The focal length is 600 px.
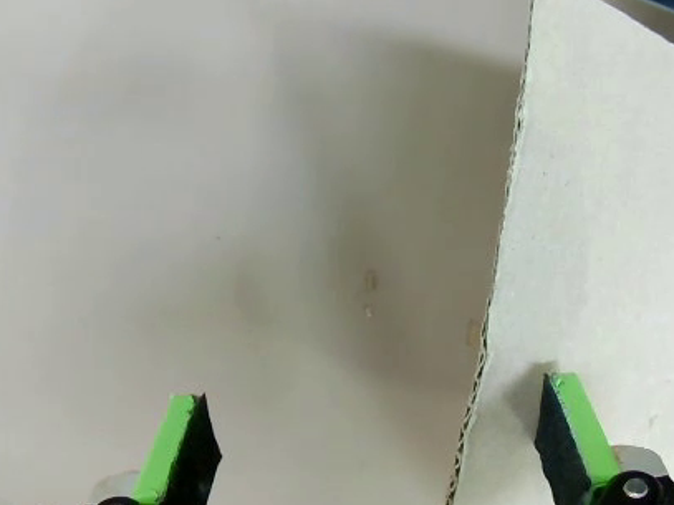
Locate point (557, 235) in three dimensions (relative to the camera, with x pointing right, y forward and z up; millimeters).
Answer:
(57, 148, 4)

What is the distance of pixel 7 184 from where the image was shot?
0.830 ft

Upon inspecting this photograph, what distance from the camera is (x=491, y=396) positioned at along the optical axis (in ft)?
0.482

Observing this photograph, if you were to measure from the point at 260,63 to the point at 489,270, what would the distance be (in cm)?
14.6

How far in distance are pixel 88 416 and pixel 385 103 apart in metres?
0.207

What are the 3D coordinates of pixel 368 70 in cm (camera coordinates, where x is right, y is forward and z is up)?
(1.5, 26.8, 8.4)

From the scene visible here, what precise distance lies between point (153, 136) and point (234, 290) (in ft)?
0.260

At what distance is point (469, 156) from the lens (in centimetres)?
27.8

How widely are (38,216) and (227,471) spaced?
0.500 feet

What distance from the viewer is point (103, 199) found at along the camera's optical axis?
26.0 cm

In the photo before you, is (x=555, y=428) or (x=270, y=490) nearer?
(x=555, y=428)

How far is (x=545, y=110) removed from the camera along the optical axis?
14.2cm

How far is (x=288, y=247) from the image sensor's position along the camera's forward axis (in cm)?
27.2

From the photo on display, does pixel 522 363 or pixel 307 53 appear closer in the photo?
pixel 522 363

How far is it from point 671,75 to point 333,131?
0.498ft

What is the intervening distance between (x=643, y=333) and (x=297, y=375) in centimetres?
16.2

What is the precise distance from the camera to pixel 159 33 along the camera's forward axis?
0.837 feet

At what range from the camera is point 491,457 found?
150mm

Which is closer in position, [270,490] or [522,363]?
[522,363]

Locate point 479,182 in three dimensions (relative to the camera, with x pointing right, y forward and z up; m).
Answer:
(0.068, 0.280, 0.033)

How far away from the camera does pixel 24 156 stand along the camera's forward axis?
0.253 metres
